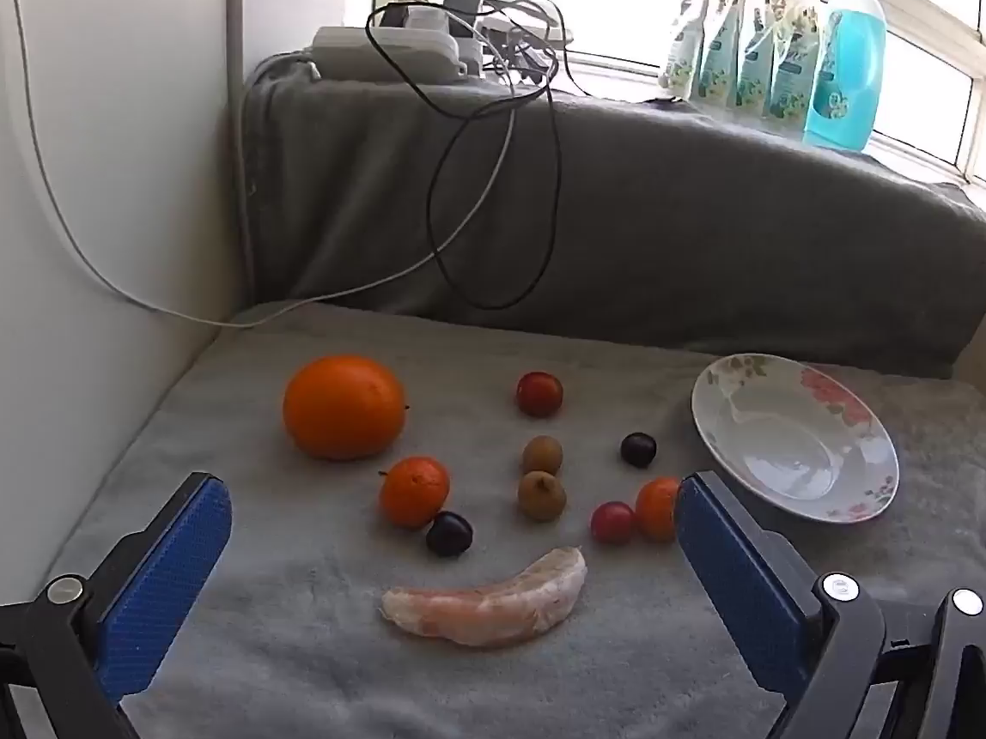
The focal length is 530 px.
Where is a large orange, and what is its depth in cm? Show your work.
Location: (342, 408)
Edge pixels: (283, 408), (404, 408)
Span in the image = 404 − 283 = 121 px
True span ≈ 7.4 cm
Depth = focal length × true span ÷ span in the image = 530 × 7.4 ÷ 121 = 32.4 cm
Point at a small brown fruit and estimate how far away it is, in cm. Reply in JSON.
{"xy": [542, 497], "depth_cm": 28.2}
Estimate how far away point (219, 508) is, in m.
0.099
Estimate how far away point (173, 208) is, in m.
0.343
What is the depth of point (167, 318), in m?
0.350
